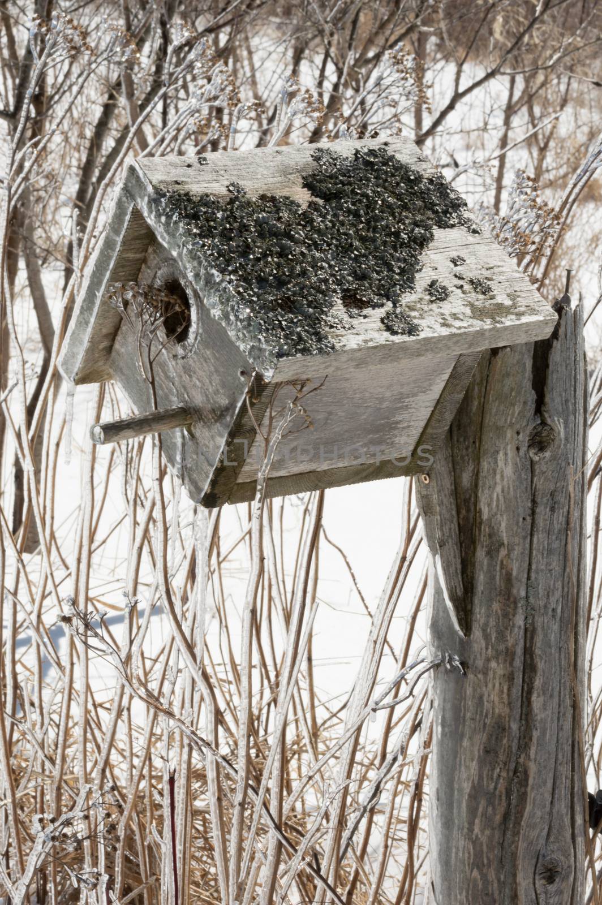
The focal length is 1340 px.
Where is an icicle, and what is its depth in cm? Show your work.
Pixel: (69, 421)
Opposite edges: (67, 464), (71, 383)
Size in the image = √((71 - 67)² + (464 - 383)²) = 81 px
Actual size ≈ 6.0 cm
Depth = focal length × actual size / size in the image = 1340 × 6.0 / 81 = 99.3 cm
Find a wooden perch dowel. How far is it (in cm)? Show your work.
Pixel: (140, 425)
Opposite edges: (90, 436), (191, 414)
Size in the image = √((191 - 90)² + (436 - 414)²) = 103 px
Actual size ≈ 6.0 cm
Depth = focal length × actual size / size in the image = 1340 × 6.0 / 103 = 78.1 cm
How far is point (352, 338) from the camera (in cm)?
72.5
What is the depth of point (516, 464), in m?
0.82
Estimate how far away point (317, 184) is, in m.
0.81
